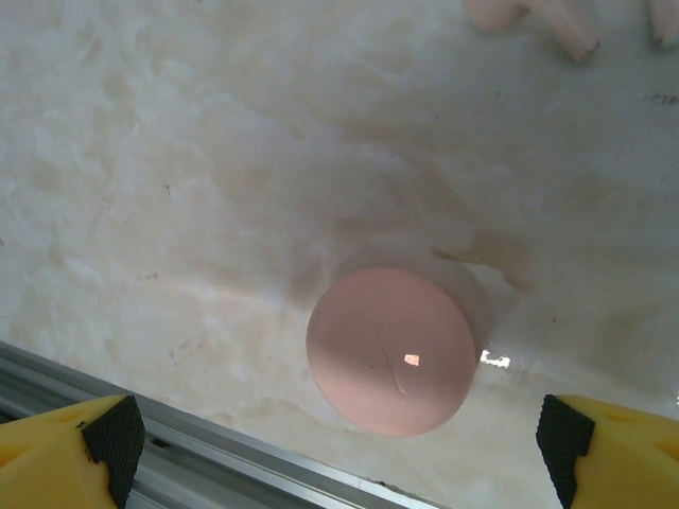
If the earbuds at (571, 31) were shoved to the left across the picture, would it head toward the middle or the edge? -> The middle.
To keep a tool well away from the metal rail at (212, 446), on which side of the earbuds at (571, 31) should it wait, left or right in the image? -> Right.
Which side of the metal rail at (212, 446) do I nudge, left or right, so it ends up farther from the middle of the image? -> Right.
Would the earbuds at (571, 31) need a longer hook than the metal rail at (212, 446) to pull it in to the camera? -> No.
